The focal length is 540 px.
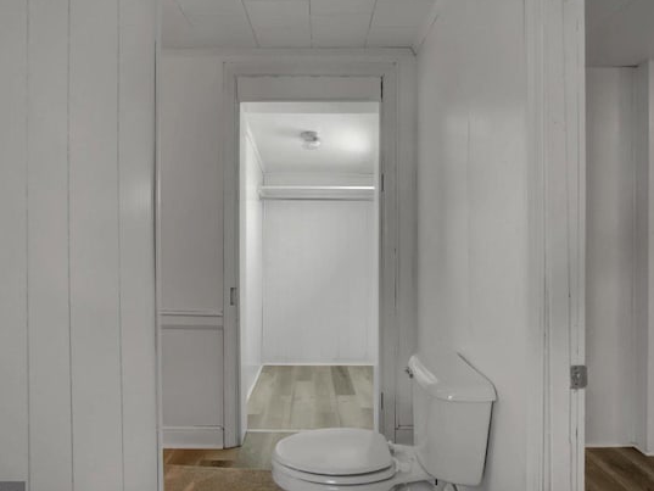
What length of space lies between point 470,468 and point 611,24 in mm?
2119

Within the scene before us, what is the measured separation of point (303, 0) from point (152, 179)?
4.62ft

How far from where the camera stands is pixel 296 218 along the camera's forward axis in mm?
5343

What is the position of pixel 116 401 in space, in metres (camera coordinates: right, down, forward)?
(-0.50, 0.37, 1.31)

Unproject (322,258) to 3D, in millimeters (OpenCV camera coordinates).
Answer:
(-48, 132, 5351)

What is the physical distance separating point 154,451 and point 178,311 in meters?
1.68

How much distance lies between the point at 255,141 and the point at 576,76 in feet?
11.9

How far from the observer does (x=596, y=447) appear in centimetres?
315

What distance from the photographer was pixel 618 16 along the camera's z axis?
247 cm

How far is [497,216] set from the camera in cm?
174

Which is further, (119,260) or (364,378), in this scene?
(364,378)

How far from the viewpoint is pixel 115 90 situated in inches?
51.0

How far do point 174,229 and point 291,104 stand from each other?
104 cm

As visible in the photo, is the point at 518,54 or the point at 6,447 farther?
the point at 518,54

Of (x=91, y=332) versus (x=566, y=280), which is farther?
(x=566, y=280)

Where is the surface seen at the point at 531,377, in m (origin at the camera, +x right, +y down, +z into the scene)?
(0.54, 0.35, 1.43)

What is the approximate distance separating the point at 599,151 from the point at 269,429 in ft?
8.63

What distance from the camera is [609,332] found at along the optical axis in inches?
123

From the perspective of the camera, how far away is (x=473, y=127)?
1985mm

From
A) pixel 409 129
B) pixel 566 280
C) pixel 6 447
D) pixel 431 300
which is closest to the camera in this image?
pixel 6 447

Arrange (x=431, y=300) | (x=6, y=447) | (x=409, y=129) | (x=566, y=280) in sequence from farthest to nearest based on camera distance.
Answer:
1. (x=409, y=129)
2. (x=431, y=300)
3. (x=566, y=280)
4. (x=6, y=447)

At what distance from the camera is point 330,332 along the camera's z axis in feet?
17.6

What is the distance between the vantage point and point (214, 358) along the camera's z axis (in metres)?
3.22
